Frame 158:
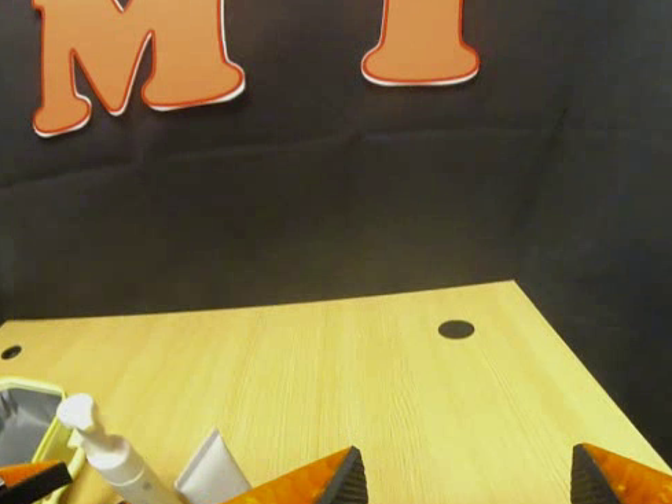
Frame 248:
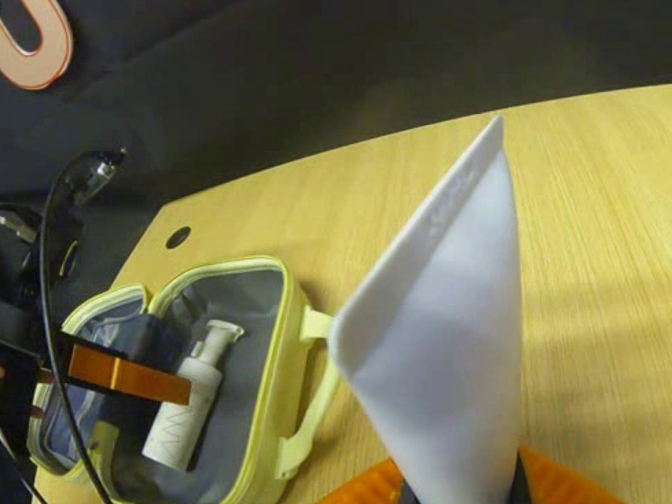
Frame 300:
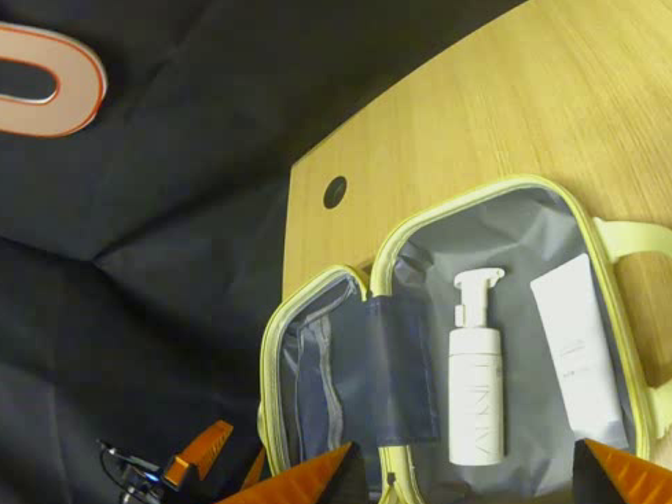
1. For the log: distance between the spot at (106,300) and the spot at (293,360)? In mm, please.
503
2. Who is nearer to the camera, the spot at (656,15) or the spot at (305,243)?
spot at (656,15)
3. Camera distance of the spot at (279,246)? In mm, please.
835
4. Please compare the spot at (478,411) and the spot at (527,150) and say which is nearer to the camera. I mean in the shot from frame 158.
spot at (478,411)
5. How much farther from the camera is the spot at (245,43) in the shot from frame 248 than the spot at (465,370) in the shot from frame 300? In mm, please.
160
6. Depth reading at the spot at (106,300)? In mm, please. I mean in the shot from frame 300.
816
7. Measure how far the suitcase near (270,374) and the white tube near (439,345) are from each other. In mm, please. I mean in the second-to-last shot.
292
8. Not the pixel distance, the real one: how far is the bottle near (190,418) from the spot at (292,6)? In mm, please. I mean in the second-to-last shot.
538
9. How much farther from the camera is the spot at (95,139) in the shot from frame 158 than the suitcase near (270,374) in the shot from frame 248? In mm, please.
248
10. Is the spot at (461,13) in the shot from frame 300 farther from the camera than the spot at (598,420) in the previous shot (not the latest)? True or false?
true
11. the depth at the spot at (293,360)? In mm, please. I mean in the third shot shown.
547
